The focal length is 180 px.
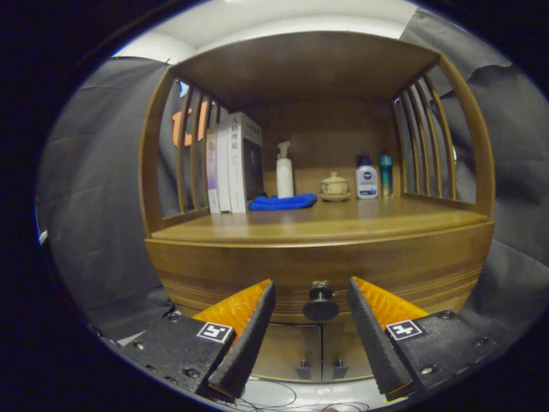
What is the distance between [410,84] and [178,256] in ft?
2.176

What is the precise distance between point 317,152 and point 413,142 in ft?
0.930

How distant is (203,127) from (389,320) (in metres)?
0.522

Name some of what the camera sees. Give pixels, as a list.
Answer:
- drawer knob [321,308]

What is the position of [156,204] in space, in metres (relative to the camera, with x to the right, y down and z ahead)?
(-0.205, -0.004, 0.266)

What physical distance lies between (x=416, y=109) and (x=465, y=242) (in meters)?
0.388

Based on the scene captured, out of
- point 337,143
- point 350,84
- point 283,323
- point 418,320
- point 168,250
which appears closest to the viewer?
point 418,320

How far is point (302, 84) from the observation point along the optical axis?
0.392 metres

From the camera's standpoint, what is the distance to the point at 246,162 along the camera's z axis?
1.410ft

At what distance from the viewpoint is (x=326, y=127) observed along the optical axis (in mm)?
501

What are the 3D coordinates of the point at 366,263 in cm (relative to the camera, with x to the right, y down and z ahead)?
(10.0, 7.4, 17.7)

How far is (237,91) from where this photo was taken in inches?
16.28

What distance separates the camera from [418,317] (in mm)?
60

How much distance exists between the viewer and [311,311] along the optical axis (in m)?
0.134

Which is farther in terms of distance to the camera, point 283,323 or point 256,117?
point 256,117

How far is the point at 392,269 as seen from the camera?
0.558 feet

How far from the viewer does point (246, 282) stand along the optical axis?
21.0 centimetres

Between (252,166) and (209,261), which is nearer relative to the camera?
(209,261)
